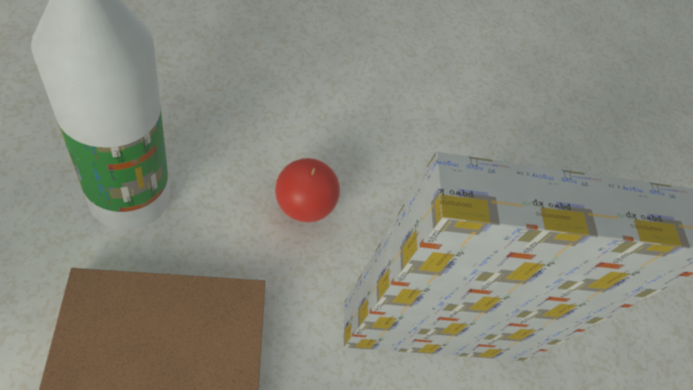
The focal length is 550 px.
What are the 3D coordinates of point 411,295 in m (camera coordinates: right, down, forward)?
(0.054, 0.084, 0.454)

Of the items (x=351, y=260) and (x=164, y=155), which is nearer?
(x=164, y=155)

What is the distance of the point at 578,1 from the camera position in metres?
1.01

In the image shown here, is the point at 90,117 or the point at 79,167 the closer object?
the point at 90,117

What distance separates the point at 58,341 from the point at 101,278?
0.222 feet

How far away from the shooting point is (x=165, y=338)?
0.52 meters

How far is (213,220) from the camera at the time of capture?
2.059 feet

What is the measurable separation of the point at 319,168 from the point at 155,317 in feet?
0.76

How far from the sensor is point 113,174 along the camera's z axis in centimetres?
50.7

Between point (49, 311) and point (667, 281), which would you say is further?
point (49, 311)

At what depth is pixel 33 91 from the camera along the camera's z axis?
66.4 centimetres

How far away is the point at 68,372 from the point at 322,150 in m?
0.38

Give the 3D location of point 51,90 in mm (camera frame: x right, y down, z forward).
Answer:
(-228, -80, 423)

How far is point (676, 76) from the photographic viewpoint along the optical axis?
0.96 m

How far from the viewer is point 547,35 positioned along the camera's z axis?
0.94 metres

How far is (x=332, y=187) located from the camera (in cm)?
61.2

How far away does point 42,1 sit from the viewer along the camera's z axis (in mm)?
738

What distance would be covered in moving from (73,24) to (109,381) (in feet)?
1.01

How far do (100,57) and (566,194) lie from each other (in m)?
0.34

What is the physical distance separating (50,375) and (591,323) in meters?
0.49

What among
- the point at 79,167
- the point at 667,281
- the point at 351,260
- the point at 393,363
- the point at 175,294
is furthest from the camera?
the point at 351,260

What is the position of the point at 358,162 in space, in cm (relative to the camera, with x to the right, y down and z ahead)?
(1.6, -4.2, 71.4)

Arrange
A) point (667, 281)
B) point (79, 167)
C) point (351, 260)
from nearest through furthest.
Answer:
point (667, 281) → point (79, 167) → point (351, 260)
